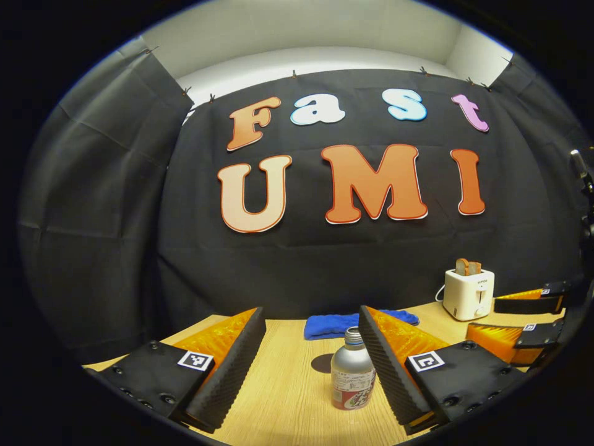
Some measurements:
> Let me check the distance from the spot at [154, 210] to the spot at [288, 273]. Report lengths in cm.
approx. 61.9 centimetres
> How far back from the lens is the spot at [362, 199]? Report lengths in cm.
approx. 55.9 centimetres
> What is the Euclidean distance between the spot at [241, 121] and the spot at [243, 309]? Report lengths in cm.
approx. 82.6 centimetres
